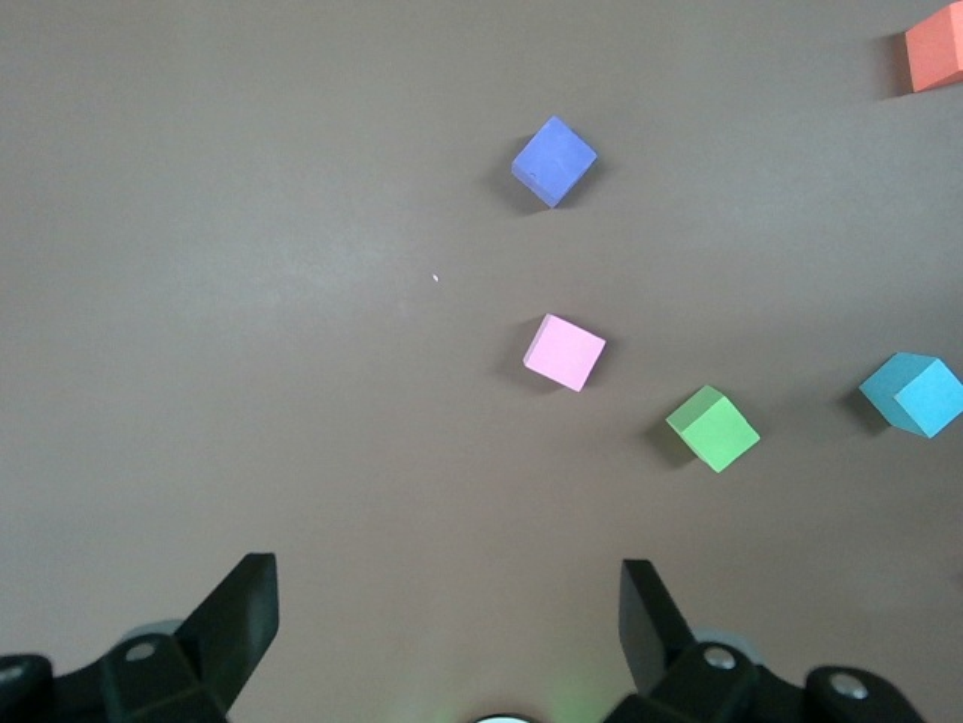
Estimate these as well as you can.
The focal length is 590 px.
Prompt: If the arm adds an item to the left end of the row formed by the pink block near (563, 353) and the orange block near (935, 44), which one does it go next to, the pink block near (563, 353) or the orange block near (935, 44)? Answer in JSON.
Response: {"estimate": "the pink block"}

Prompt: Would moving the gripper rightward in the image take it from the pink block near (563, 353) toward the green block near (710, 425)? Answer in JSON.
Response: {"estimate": "yes"}

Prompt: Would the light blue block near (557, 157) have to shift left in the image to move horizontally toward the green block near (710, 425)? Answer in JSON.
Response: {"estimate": "no"}

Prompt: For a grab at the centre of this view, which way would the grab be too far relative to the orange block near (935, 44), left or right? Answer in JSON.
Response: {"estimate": "left"}

